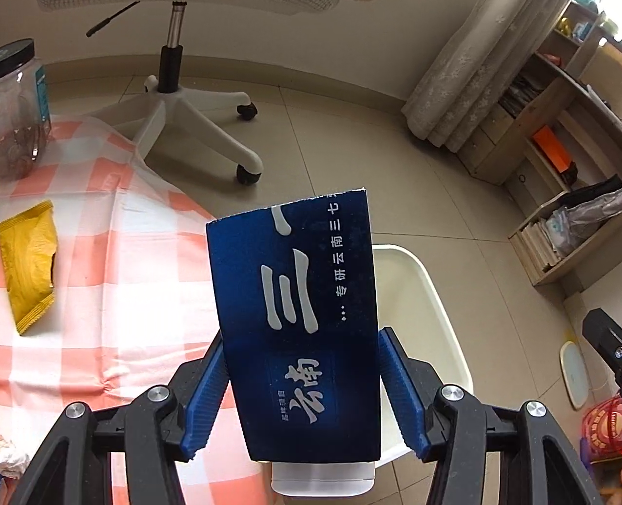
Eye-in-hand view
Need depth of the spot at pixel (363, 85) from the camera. Looking through the camera, the spot at pixel (363, 85) is about 119.3 cm away.
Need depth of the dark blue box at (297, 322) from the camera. Looking through the camera, the dark blue box at (297, 322) is about 9.7 cm away.
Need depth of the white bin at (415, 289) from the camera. Looking through the camera, the white bin at (415, 289) is about 36.3 cm away.
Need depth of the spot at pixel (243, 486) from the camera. Looking through the camera, the spot at pixel (243, 486) is about 16.9 cm away.
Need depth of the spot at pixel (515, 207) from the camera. Looking through the camera, the spot at pixel (515, 207) is about 132.4 cm away.
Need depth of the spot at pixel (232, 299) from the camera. Looking through the camera, the spot at pixel (232, 299) is about 10.0 cm away.
